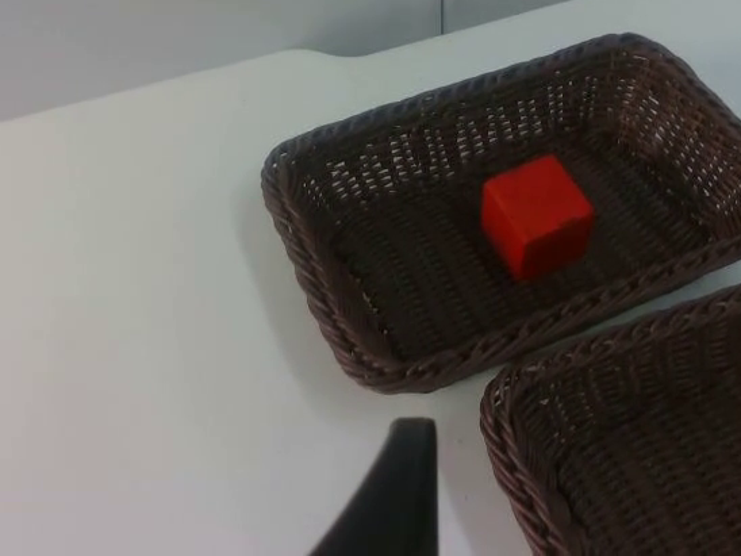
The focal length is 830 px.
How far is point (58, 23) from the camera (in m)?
0.58
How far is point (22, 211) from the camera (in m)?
0.58
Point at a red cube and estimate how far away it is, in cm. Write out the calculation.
Pixel: (536, 214)
Endpoints: (513, 169), (562, 267)
Size in pixels = √((562 − 513)² + (267 − 169)²) = 110 px
Physical size ≈ 6.9 cm
Distance from the camera = focal length × physical size / size in pixels = 830 × 6.9 / 110 = 52.1 cm
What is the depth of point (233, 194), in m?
0.58
